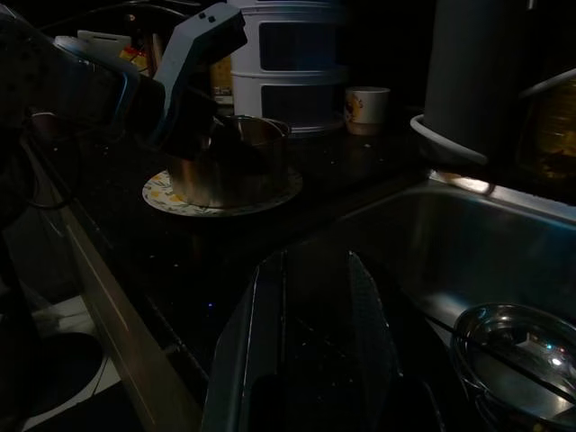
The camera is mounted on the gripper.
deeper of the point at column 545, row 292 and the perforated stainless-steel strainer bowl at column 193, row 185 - The point at column 545, row 292
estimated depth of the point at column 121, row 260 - 32.1cm
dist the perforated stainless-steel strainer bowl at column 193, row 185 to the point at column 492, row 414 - 40.5cm
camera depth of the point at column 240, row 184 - 37.9cm
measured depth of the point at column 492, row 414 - 38.6cm
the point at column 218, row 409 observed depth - 6.2cm
